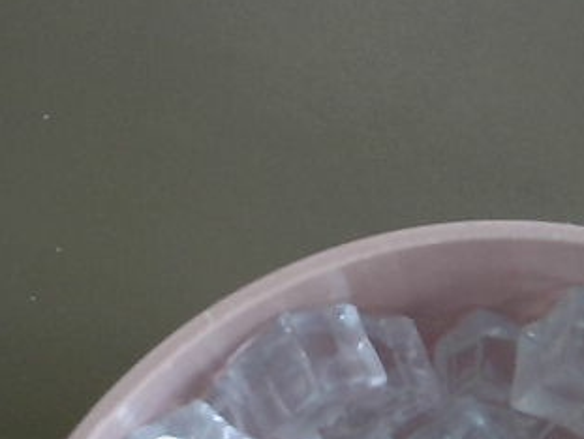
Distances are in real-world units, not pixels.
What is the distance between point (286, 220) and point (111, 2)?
86mm

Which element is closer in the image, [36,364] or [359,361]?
[359,361]

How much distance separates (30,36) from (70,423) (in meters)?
0.116

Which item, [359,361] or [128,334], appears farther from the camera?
[128,334]

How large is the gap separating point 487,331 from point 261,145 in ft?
0.306

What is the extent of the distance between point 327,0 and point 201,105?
0.052 metres

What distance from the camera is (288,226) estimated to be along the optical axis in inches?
10.22

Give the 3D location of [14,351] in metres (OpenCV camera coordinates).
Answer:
(-0.079, 0.038, 0.242)

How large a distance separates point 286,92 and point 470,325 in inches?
3.86

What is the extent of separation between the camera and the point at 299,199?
10.29 inches

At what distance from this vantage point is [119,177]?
0.837 ft

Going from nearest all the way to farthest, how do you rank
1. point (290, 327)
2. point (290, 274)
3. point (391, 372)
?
point (290, 274), point (290, 327), point (391, 372)

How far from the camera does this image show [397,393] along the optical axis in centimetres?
19.7

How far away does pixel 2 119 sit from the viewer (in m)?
0.254

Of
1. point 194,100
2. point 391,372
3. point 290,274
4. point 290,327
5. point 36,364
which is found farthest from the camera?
point 194,100

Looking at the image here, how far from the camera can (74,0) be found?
0.263 metres

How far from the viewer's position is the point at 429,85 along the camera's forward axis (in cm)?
27.3

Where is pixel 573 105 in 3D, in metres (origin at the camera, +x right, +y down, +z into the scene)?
(0.088, -0.035, 0.278)

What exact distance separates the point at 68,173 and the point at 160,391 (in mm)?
109

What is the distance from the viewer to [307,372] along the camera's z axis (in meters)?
0.178

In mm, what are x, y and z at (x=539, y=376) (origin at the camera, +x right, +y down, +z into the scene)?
(52, 33, 186)

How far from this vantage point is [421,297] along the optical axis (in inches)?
7.72

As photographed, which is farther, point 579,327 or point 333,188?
point 333,188
